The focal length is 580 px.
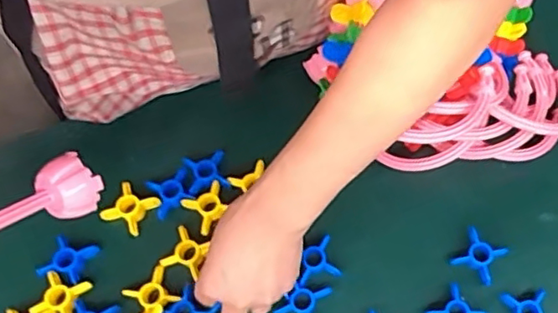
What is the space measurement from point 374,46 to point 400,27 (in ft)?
0.08

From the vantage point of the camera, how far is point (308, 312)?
1.770ft

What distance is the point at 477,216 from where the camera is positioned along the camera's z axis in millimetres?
575

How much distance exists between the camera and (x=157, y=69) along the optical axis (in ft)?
1.83

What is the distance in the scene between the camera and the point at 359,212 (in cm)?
58.5

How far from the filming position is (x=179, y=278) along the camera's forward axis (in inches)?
22.89

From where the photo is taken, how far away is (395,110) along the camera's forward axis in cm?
38.2

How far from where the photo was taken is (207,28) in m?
0.49

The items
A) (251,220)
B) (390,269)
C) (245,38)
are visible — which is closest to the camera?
(251,220)

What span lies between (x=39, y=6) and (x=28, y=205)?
15.7 cm

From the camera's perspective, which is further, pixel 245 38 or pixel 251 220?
pixel 245 38

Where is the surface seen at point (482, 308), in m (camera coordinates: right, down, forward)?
(0.197, 0.146, 0.544)

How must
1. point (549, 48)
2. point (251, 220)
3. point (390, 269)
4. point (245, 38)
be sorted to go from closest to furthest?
point (251, 220) < point (245, 38) < point (390, 269) < point (549, 48)

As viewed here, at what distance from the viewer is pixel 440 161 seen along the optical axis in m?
0.57

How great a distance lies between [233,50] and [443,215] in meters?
0.27

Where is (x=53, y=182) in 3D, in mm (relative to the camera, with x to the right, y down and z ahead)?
(-168, 19, 466)

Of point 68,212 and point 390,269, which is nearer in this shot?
point 68,212

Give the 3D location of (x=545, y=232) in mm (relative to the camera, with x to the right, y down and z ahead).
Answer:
(271, 77, 562)

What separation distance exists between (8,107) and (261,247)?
1.11 meters

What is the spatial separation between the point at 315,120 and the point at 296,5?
5.43 inches

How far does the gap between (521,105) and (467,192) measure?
105 mm

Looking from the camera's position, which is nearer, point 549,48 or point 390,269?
point 390,269

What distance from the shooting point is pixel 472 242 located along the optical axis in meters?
0.56
